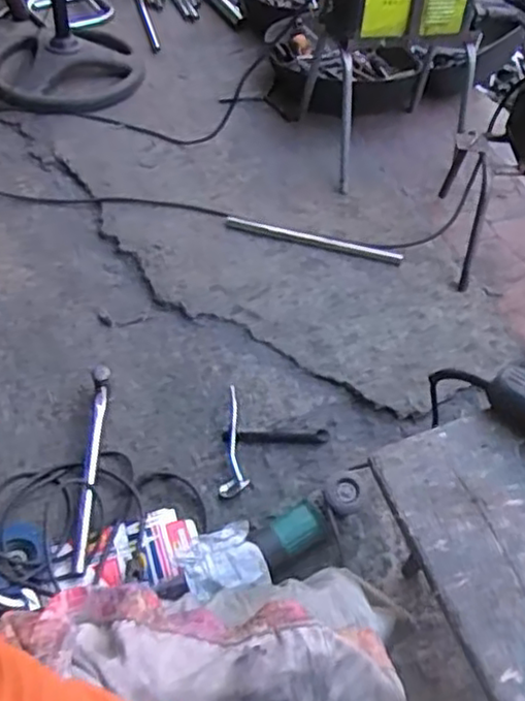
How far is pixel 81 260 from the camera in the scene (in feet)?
4.956

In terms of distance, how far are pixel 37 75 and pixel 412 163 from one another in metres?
1.060

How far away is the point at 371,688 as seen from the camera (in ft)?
2.054

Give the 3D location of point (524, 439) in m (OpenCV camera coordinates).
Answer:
(0.313, 0.102, 0.827)

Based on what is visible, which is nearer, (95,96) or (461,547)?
(461,547)

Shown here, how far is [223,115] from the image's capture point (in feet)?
5.841

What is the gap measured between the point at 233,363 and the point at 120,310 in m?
0.261

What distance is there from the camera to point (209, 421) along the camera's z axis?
1.289 m

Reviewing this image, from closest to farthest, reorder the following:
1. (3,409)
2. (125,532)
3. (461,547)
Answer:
(461,547) < (125,532) < (3,409)

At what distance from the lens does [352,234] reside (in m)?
1.541

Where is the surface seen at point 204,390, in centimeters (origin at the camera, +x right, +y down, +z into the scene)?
(-10.5, 6.6, 133.6)

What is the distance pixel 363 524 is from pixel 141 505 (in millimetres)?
361

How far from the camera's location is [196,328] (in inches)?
55.55

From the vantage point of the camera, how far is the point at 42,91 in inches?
73.43

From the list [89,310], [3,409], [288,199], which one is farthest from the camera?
[288,199]

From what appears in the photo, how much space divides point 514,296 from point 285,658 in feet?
3.538

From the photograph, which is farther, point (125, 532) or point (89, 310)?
point (89, 310)

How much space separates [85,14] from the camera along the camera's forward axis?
6.776 feet

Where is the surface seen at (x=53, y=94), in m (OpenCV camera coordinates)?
(-0.571, -0.704, 1.854)

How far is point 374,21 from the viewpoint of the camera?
1406mm

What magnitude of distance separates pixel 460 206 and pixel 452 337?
0.384 m

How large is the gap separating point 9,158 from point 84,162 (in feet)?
0.612
